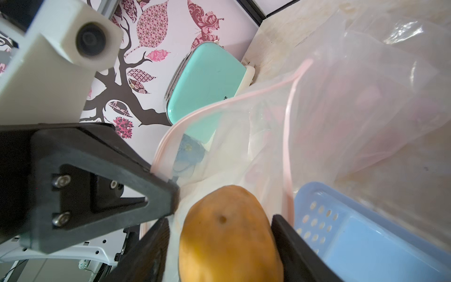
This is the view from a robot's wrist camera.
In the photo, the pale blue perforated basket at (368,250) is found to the right of the gripper.
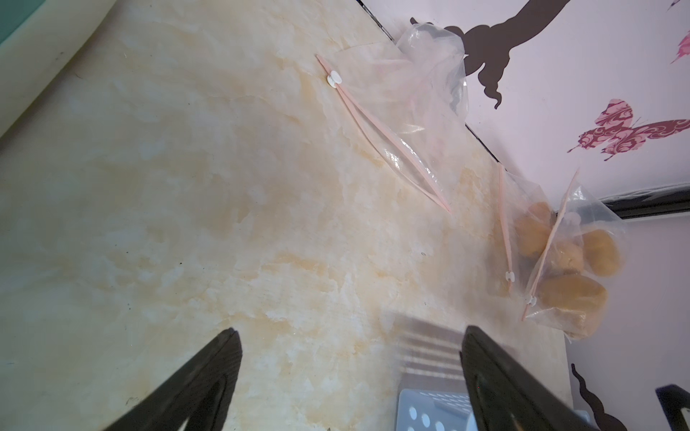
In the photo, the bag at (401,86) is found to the right of the gripper.
